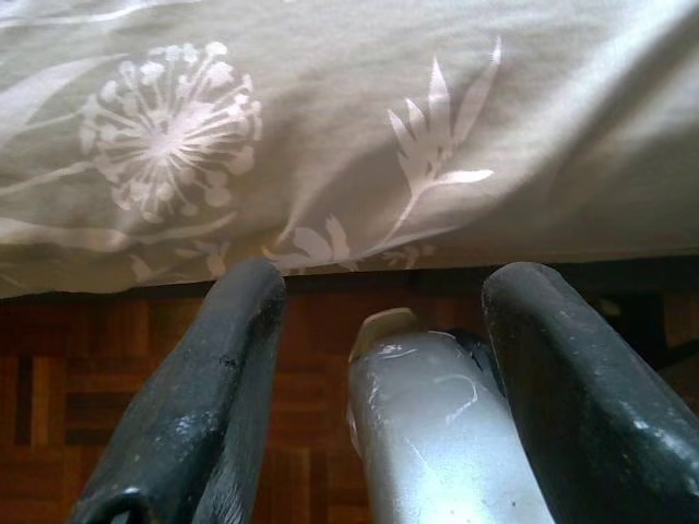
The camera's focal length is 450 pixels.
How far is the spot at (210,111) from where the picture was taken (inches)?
The spot at (210,111) has a depth from the camera of 6.9 inches.
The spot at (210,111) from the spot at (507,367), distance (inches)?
Measured point to point, the spot at (210,111) and the spot at (507,367) are 5.8 inches apart.
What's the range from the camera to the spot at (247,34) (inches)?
From the lens, the spot at (247,34) is about 6.7 inches away.
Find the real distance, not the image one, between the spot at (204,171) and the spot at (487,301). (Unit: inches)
The spot at (204,171) and the spot at (487,301) are 5.2 inches apart.
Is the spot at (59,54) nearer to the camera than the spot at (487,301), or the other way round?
Of the spot at (487,301) and the spot at (59,54), the camera is closer to the spot at (487,301).
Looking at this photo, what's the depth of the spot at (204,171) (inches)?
From the viewpoint of this photo, the spot at (204,171) is 7.2 inches away.
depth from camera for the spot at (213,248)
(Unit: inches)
Looking through the camera, the spot at (213,248) is about 8.4 inches away.
